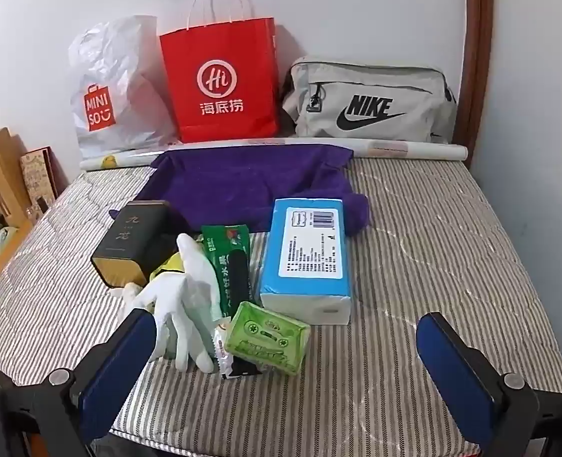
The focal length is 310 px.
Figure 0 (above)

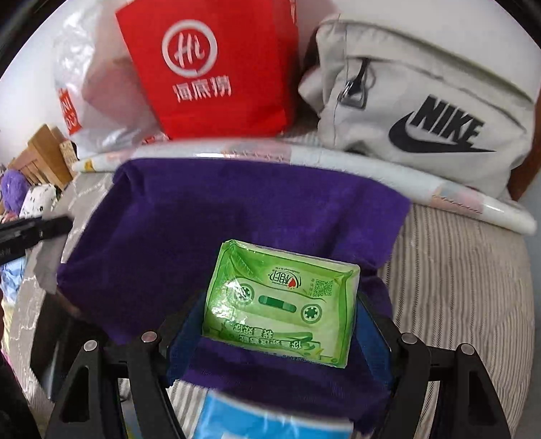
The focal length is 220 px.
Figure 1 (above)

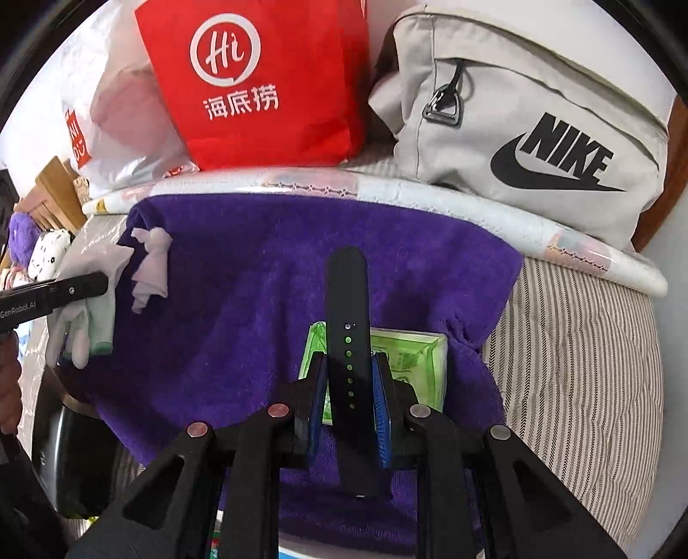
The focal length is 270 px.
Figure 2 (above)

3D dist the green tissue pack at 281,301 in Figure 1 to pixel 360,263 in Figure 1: 8.6 cm
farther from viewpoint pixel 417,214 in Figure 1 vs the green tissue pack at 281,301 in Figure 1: pixel 417,214 in Figure 1
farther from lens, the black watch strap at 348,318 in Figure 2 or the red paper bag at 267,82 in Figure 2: the red paper bag
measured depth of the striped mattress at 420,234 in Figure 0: 42.3 cm
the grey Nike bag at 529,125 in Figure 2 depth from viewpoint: 13.7 cm
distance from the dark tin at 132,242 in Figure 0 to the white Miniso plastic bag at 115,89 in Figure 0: 39.8 cm
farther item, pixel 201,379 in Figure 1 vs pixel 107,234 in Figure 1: pixel 107,234 in Figure 1
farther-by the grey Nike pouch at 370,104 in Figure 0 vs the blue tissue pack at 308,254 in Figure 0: 23.7 cm
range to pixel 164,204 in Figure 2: 21.4 cm
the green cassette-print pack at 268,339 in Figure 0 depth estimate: 27.2 cm
